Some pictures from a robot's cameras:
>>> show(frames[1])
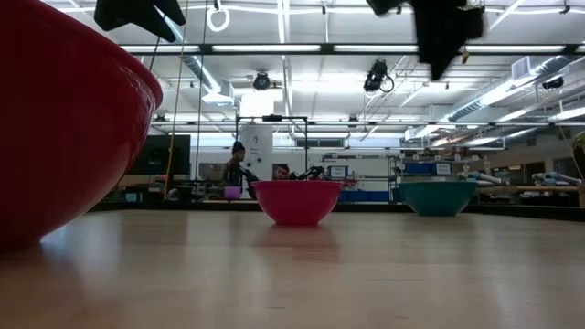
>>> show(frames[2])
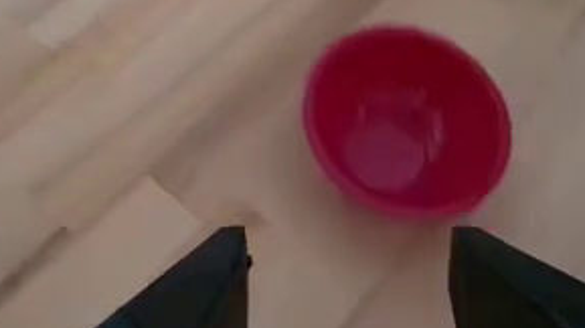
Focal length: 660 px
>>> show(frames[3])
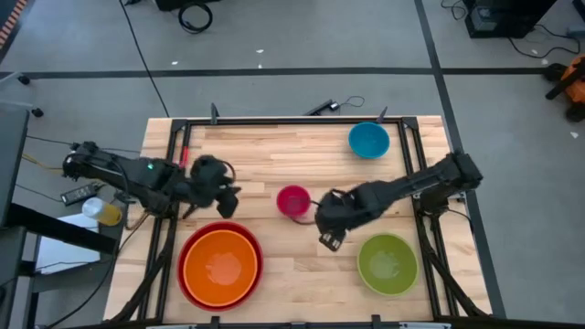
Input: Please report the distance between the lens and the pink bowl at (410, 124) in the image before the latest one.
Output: The pink bowl at (410, 124) in the image before the latest one appears at a camera distance of 395 millimetres.
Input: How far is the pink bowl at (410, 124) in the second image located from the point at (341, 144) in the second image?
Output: The estimated distance from the point at (341, 144) in the second image to the pink bowl at (410, 124) in the second image is 47 millimetres.
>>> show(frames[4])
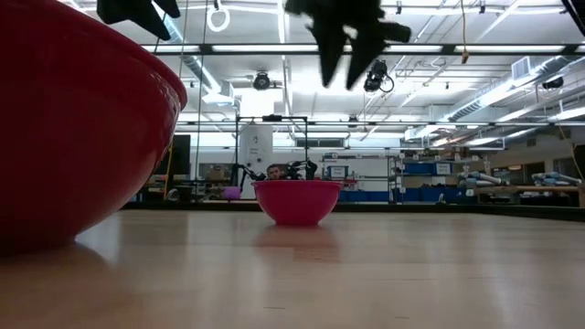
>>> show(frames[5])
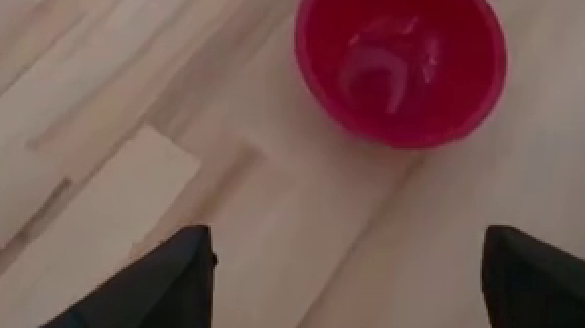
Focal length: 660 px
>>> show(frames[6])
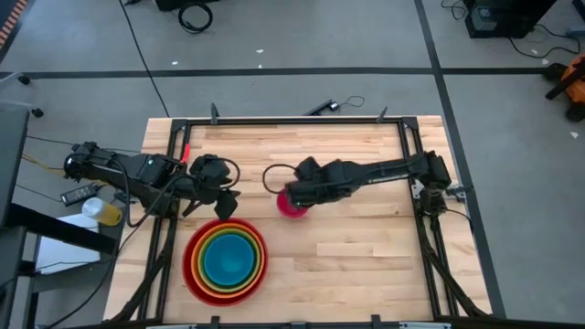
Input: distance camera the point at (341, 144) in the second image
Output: As far as I can tell, the point at (341, 144) in the second image is 381 millimetres from the camera.
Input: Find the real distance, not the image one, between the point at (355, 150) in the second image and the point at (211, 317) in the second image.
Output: A string stretched from the point at (355, 150) in the second image to the point at (211, 317) in the second image would measure 316 millimetres.
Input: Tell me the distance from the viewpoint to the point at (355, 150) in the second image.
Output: The distance between the camera and the point at (355, 150) in the second image comes out to 387 millimetres.
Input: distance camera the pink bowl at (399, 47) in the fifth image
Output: From where the picture was taken, the pink bowl at (399, 47) in the fifth image is about 390 millimetres away.
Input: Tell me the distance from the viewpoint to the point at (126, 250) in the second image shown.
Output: Seen from the camera, the point at (126, 250) in the second image shown lies at a depth of 351 millimetres.
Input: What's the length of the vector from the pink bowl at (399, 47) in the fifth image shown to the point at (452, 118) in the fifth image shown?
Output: From the pink bowl at (399, 47) in the fifth image shown to the point at (452, 118) in the fifth image shown it is 63 millimetres.
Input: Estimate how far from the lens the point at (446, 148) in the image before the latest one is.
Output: Seen from the camera, the point at (446, 148) in the image before the latest one lies at a depth of 392 millimetres.
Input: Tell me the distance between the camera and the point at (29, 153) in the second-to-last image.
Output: The estimated depth of the point at (29, 153) in the second-to-last image from the camera is 357 millimetres.
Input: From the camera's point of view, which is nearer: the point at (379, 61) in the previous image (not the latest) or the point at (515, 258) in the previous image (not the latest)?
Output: Between the point at (379, 61) in the previous image (not the latest) and the point at (515, 258) in the previous image (not the latest), the lens is nearest to the point at (515, 258) in the previous image (not the latest).
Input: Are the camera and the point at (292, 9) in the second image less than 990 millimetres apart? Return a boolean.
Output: True
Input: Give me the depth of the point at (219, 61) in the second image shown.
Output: From the lens, the point at (219, 61) in the second image shown is about 404 millimetres away.
